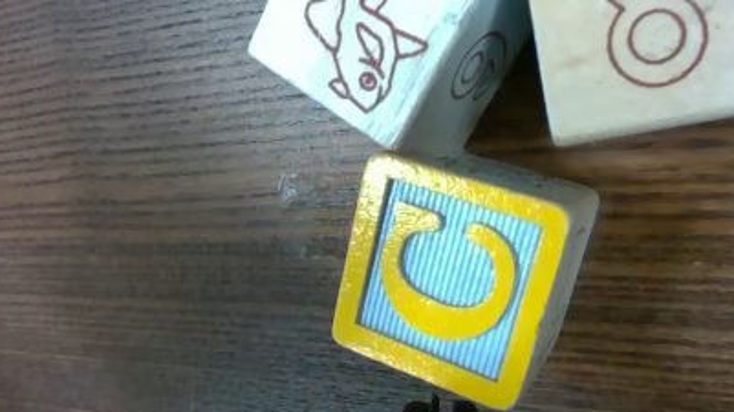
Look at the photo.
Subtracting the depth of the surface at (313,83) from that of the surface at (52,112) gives 0.07 m.
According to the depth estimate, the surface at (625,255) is 0.10 m from the camera.
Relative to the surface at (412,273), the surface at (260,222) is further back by 0.05 m.
